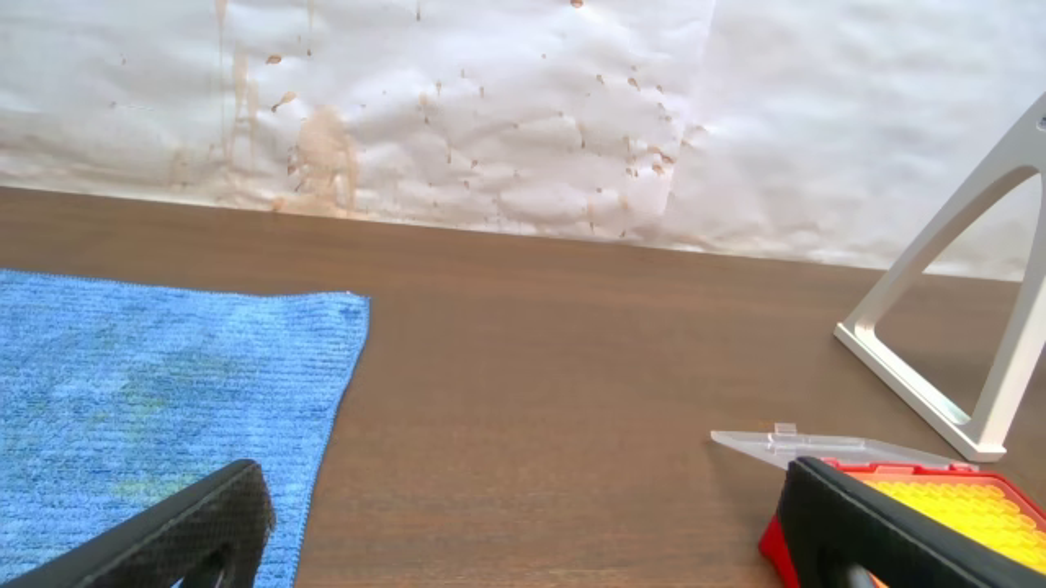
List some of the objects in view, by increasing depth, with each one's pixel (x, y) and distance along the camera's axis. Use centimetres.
- blue towel: [116, 399]; 31.6 cm
- white plastic stand: [1020, 154]; 36.7 cm

